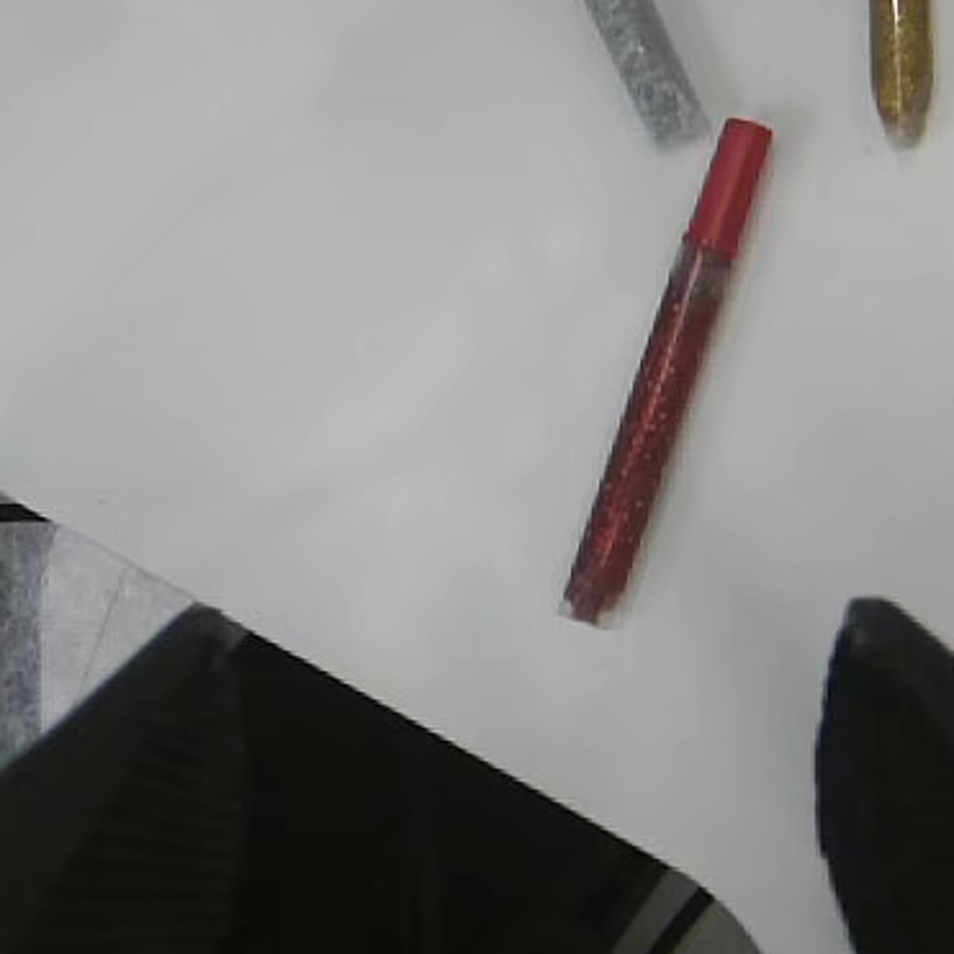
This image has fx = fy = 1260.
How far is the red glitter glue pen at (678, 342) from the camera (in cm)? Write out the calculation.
Actual size ≈ 13.0 cm
Opposite edges: (585, 622), (751, 124)
Apparent size = √((751 - 585)² + (622 - 124)²) = 525 px
Distance = focal length × actual size / apparent size = 1260 × 13.0 / 525 = 31.2 cm
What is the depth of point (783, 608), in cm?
31.4
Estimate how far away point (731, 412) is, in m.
0.318
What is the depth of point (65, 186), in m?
0.377
